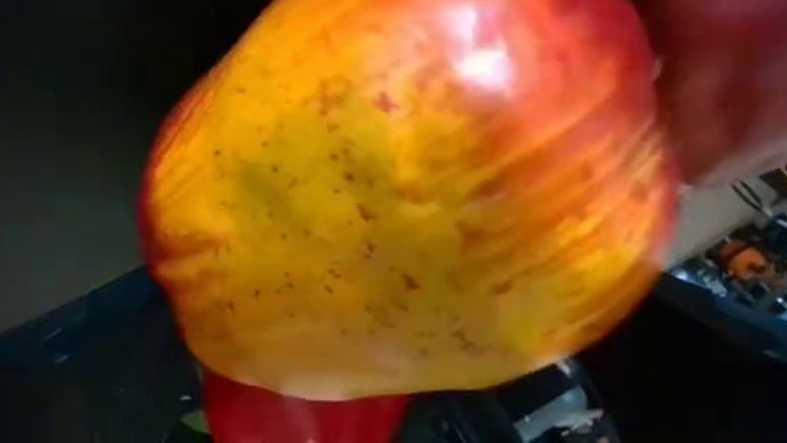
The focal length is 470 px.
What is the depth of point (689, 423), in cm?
7.0
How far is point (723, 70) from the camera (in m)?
0.07
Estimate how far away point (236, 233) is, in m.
0.07
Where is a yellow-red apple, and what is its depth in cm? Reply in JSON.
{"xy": [409, 172], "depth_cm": 5.7}
